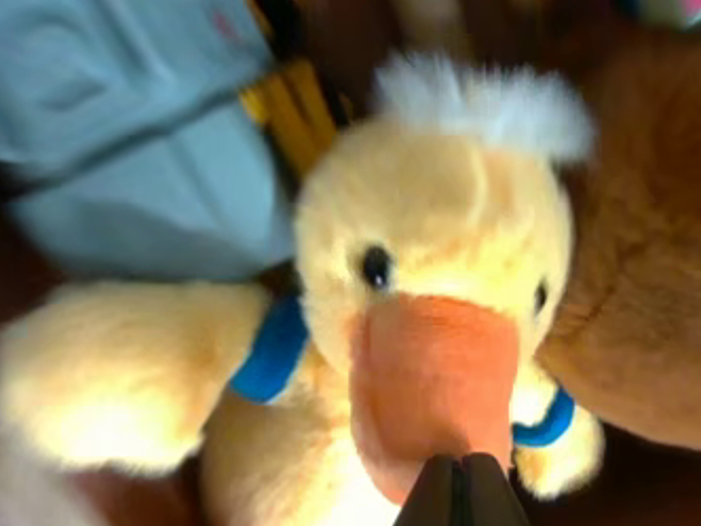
Would the point at (590, 279) be more than 5 cm from the camera in this shot? Format: JSON

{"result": true}

Tell me whether the point at (324, 28) is closer to the camera than the point at (503, 508). Format: JSON

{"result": false}

I need the actual distance from the point at (226, 100) to the point at (324, 28), not the on-screen one. Answer in cm. Format: JSON

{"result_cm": 6.3}

Quick sanity check: the point at (9, 235) more than 7.5 cm out from the camera? Format: JSON

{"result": true}

distance camera the point at (161, 478)
Answer in cm. Format: JSON

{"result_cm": 14.8}

Depth estimate for the point at (562, 140), please. Answer in cm. Format: JSON

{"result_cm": 10.8}

How far is the point at (562, 140) located from the point at (590, 279)? Answer in cm. Format: JSON

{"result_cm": 2.4}

how far apart the point at (9, 235) and the point at (161, 478)
Answer in cm. Format: JSON

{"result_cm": 5.6}

